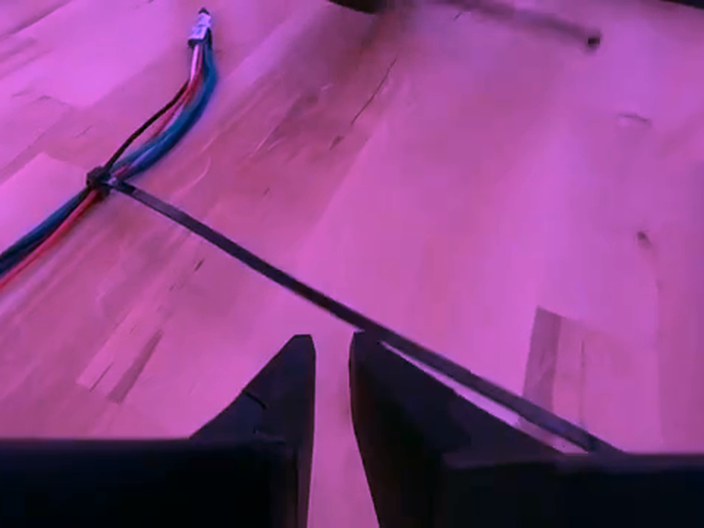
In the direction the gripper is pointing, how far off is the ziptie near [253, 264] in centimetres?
8.0 cm
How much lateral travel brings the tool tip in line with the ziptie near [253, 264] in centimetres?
left: 2.3 cm
